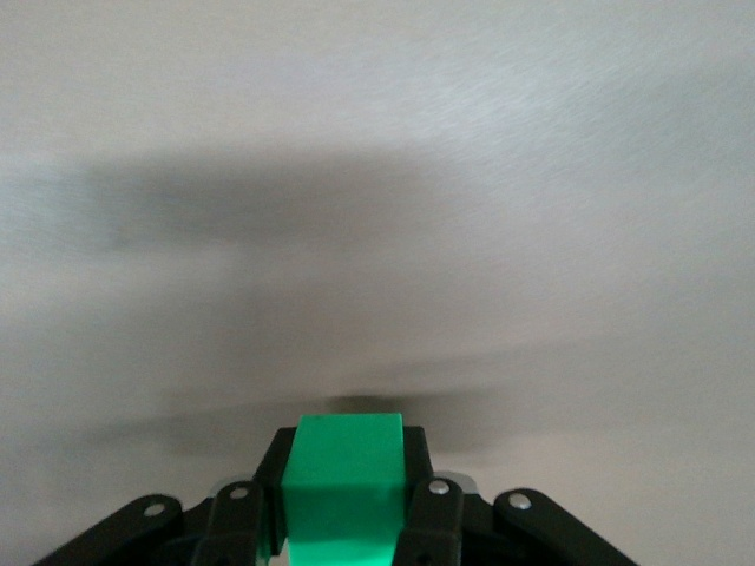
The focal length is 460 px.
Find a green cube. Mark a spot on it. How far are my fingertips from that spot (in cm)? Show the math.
Where the fingertips would meet: pixel (350, 450), depth ≈ 16.4 cm
Green cube: pixel (343, 484), depth ≈ 12.3 cm
Forward = object depth - fingertip depth = 12.3 - 16.4 = -4.1 cm
Right of the fingertips ≈ 0.1 cm
Down from the fingertips ≈ -0.6 cm
Total distance = √(forward² + right² + down²) = √((-4.1)² + 0.1² + (-0.6)²) = 4.1 cm
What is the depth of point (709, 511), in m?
0.19
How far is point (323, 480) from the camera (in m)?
0.12
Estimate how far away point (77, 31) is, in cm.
13.8
